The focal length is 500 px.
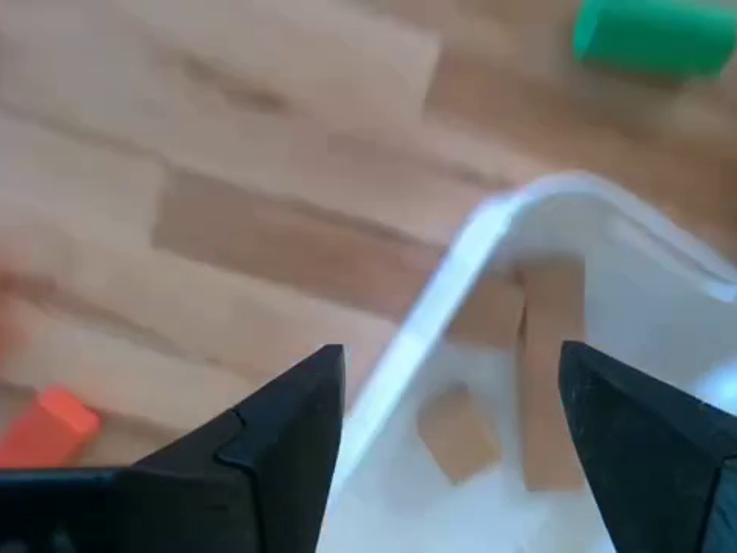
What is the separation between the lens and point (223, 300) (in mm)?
251

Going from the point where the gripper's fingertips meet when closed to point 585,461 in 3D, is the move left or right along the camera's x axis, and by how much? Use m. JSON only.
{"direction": "right", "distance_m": 0.021}

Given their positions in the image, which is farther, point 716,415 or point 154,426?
point 154,426

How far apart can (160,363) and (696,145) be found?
0.942 feet

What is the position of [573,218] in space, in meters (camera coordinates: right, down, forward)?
(0.102, -0.029, 0.239)

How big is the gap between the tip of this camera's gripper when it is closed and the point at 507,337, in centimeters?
15.2

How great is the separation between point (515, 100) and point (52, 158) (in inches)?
8.46

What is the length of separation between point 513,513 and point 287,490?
0.245 meters

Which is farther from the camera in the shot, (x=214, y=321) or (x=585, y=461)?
(x=214, y=321)

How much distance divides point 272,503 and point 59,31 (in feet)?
0.799

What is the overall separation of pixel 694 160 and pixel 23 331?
340 mm

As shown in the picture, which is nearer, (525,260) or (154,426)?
(525,260)

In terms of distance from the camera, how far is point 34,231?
0.806 feet

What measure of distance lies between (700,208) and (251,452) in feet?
0.844

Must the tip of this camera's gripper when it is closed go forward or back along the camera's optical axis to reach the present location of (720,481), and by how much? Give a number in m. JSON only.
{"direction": "back", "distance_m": 0.052}

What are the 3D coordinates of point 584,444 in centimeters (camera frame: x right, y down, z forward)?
(4.1, 3.2, 9.0)

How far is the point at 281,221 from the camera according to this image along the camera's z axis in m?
0.242

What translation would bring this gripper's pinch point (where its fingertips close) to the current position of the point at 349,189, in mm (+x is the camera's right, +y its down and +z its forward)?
(-29, -60, 131)

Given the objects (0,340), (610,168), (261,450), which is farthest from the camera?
(0,340)

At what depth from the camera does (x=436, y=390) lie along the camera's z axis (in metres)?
0.259

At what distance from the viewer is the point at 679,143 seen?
0.754 ft

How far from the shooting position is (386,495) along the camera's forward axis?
27.2 centimetres

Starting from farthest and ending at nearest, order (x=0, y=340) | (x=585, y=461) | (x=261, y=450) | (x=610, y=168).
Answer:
(x=0, y=340)
(x=610, y=168)
(x=585, y=461)
(x=261, y=450)

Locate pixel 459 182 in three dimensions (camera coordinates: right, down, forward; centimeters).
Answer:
(4.4, -4.5, 23.7)

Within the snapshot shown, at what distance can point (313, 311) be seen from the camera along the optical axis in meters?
0.251

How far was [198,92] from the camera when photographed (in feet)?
0.758

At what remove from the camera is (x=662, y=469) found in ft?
0.218
